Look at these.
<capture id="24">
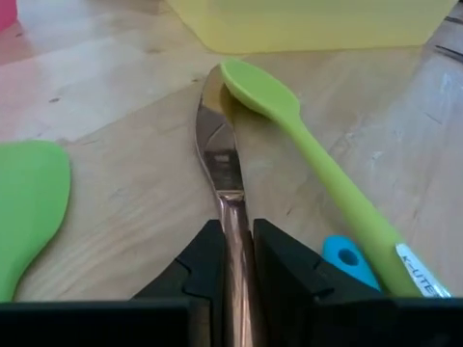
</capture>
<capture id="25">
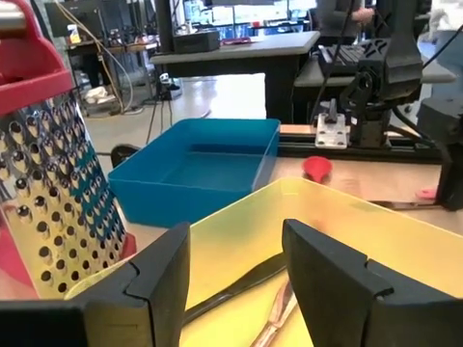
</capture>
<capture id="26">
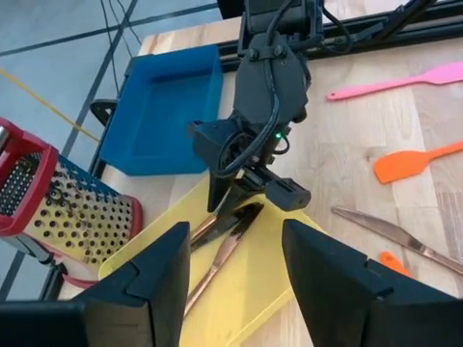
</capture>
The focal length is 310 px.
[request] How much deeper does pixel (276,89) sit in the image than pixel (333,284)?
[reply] 0.197 meters.
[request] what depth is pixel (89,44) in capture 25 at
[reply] 4.288 meters.
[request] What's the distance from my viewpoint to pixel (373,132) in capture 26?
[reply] 0.486 meters.
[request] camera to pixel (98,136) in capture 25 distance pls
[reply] 3.481 meters.
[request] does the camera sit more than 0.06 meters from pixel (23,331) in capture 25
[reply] No.
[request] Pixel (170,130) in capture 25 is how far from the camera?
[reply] 0.553 meters.
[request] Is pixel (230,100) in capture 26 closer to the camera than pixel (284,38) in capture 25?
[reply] Yes.
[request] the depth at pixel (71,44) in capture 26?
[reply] 2.723 meters.
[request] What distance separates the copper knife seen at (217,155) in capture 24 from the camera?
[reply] 0.118 meters.
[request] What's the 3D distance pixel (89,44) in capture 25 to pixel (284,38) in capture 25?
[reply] 4.154 meters.
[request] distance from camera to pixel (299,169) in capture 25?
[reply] 0.524 meters.
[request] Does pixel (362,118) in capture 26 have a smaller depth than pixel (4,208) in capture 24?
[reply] No.
